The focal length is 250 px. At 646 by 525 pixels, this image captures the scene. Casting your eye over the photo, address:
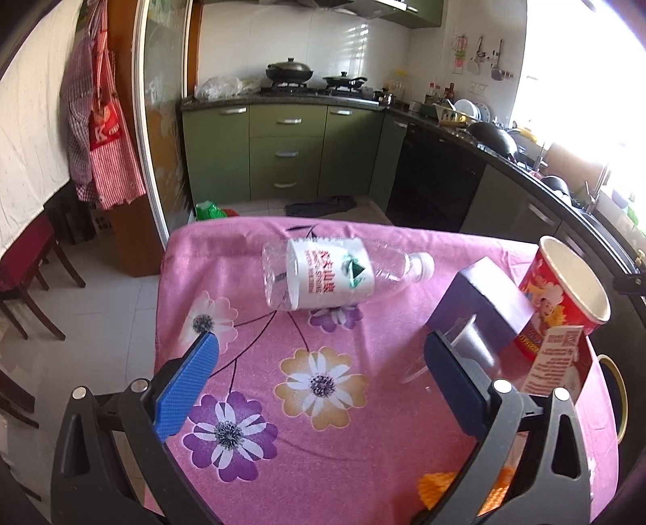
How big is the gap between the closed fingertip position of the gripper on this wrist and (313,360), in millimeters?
85

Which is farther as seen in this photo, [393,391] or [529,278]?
[529,278]

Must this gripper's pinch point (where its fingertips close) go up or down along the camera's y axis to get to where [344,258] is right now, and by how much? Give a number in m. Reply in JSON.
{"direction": "up", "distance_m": 0.040}

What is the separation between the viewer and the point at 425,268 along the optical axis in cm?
25.1

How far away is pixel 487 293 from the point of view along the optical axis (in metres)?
0.171

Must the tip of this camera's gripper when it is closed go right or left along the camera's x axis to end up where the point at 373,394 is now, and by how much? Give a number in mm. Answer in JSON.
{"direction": "right", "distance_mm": 44}

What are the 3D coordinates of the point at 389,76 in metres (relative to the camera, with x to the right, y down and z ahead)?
(0.598, -1.638, 1.636)

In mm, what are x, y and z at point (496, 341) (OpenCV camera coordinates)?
(145, 63, 160)

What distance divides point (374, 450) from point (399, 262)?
0.174 m

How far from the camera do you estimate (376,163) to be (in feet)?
5.361

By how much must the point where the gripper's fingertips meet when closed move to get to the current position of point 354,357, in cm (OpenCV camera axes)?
(3.0, 4.6, 7.6)

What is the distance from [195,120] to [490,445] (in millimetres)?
1598

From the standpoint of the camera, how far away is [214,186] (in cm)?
146.5

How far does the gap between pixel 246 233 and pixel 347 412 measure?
22.0 centimetres

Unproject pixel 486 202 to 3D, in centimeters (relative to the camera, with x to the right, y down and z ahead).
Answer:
(69.1, -25.7, 84.2)

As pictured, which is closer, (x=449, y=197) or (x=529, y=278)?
(x=529, y=278)

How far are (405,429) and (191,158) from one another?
5.328ft

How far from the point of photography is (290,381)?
18.5cm

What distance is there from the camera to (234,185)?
1504mm

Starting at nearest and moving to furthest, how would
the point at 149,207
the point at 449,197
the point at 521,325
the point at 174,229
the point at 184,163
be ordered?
1. the point at 521,325
2. the point at 149,207
3. the point at 449,197
4. the point at 174,229
5. the point at 184,163

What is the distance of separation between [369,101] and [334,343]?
5.458 ft

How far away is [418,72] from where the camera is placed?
4.898 feet

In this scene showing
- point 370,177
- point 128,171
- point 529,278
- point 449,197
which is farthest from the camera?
point 370,177

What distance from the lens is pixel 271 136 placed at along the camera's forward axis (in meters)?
1.351

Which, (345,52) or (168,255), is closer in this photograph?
(168,255)

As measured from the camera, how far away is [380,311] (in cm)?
24.7

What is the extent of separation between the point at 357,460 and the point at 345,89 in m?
1.942
